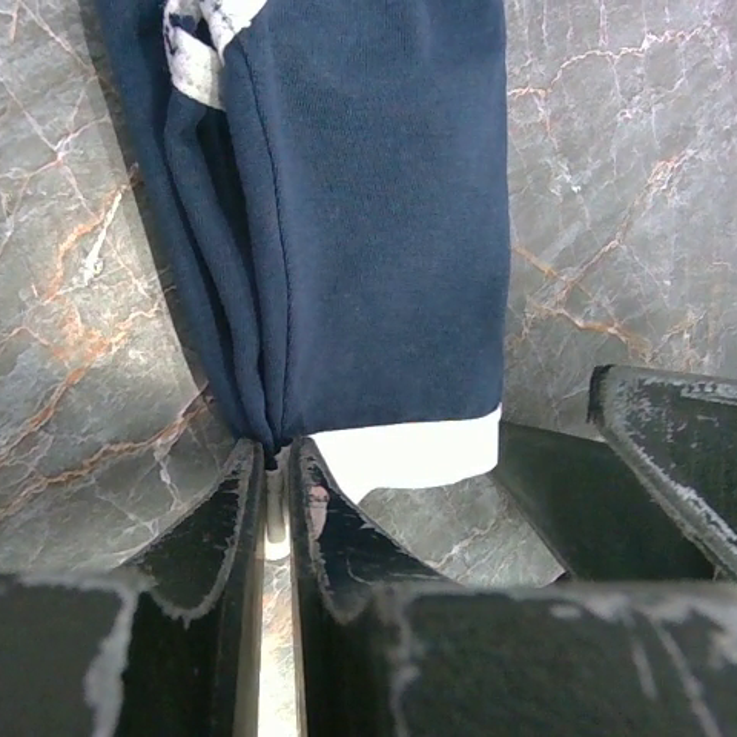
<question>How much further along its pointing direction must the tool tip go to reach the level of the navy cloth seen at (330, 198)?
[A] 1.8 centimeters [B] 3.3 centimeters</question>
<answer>B</answer>
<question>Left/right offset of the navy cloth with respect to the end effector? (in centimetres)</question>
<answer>Right: 1.1 centimeters.</answer>
